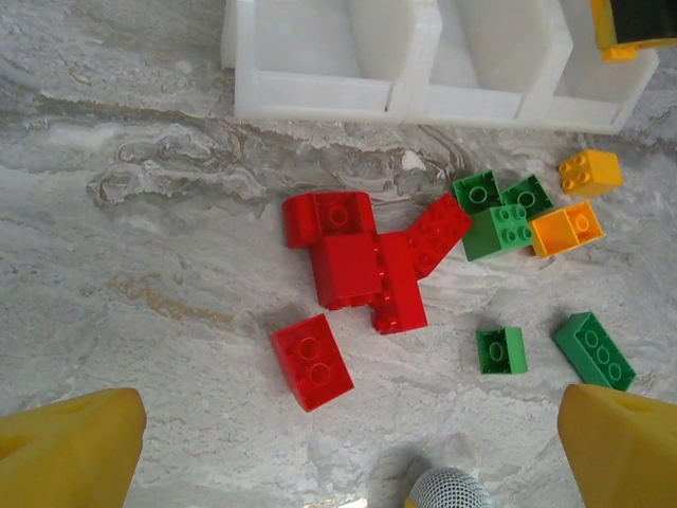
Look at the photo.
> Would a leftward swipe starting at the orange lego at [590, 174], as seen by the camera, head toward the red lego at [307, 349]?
yes
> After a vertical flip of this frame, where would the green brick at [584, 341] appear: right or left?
right
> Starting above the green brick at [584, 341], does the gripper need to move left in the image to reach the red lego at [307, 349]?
yes
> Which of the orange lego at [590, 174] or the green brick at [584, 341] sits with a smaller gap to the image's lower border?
the green brick
